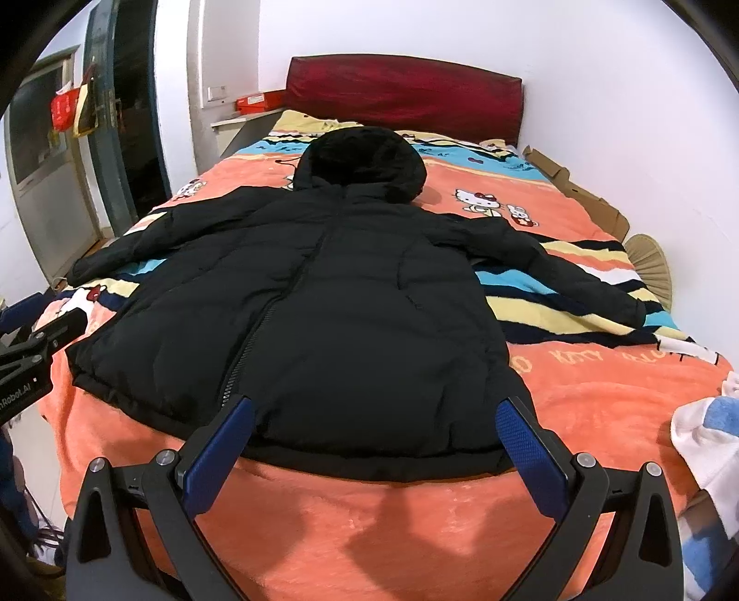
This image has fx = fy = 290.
distance from camera to point (x=515, y=298):
39.3 cm
straight-line distance point (x=515, y=298) to point (x=517, y=224):
39.5 cm
straight-line distance point (x=458, y=395) to point (x=561, y=430):
14.2 cm
